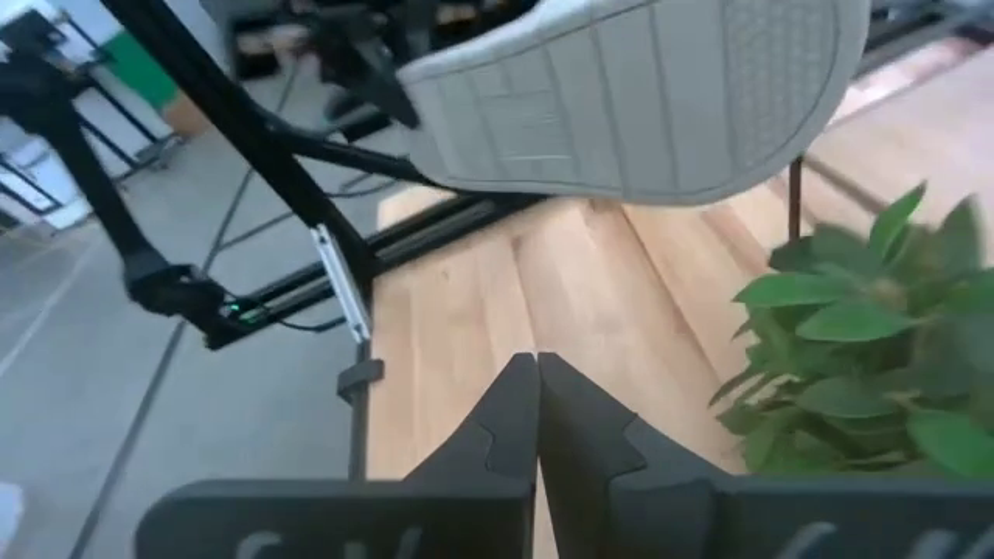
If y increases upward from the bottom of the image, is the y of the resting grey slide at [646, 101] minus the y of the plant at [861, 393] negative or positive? positive
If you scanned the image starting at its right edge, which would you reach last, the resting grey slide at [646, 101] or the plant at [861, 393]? the resting grey slide
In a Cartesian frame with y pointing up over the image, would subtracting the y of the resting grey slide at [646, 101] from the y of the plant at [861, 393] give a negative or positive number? negative
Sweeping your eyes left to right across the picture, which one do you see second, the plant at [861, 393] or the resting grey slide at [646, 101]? the plant
